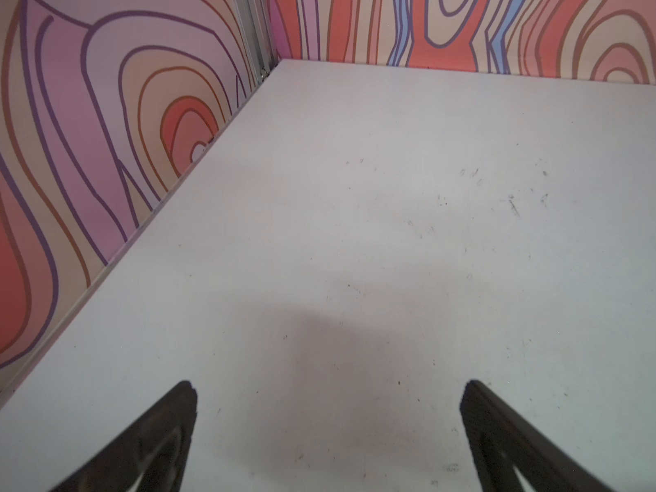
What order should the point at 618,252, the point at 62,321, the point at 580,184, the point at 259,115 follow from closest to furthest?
the point at 618,252 → the point at 580,184 → the point at 62,321 → the point at 259,115

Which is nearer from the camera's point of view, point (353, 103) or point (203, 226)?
point (203, 226)

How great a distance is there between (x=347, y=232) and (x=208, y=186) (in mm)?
151

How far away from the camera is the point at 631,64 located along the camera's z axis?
0.322 m

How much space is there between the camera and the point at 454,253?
211 millimetres

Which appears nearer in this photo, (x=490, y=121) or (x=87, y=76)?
(x=87, y=76)

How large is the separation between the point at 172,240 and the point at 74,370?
0.353 ft

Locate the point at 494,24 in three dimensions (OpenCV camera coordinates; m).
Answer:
(0.207, -0.257, 0.337)

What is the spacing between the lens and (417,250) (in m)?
0.215

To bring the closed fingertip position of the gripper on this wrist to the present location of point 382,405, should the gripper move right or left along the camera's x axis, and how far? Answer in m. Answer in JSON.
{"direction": "right", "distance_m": 0.032}

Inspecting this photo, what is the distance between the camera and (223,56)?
0.387 meters

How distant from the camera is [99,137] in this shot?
26.4 centimetres

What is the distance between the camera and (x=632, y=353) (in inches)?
6.47

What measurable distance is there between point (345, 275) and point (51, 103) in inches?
10.86

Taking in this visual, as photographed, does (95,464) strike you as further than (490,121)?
No

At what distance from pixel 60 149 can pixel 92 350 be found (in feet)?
0.546

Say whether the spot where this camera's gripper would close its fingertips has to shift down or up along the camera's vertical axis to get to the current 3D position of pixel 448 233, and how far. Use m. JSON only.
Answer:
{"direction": "up", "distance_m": 0.059}

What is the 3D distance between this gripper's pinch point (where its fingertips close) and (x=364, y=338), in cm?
9.2

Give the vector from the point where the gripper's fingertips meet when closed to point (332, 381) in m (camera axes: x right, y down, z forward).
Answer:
(0.004, 0.029, 0.077)

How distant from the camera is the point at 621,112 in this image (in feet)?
0.918

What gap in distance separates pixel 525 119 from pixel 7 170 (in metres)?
0.467

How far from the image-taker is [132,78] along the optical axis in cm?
28.1

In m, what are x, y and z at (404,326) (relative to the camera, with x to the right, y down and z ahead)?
(0.051, 0.050, 0.185)

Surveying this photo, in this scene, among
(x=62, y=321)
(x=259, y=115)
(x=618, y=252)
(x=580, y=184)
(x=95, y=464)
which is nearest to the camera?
(x=95, y=464)

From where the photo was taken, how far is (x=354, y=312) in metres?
0.194

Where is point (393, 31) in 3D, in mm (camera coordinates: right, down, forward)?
(91, -277, 376)

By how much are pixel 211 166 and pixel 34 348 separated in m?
0.220
